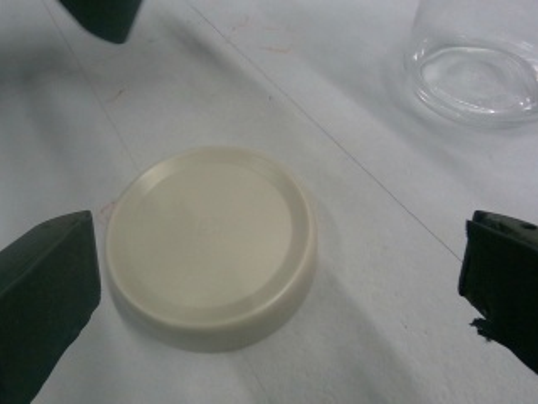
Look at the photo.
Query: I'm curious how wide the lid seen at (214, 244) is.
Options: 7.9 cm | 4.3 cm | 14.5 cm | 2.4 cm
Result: 7.9 cm
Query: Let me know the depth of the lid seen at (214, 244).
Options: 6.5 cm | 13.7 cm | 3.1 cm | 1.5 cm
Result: 13.7 cm
